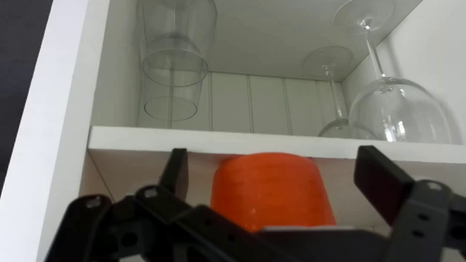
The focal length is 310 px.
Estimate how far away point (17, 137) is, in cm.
46.4
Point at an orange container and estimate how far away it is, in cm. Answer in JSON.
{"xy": [268, 186], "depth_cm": 14.8}
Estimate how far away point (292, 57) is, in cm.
49.5
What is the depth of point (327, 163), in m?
0.18
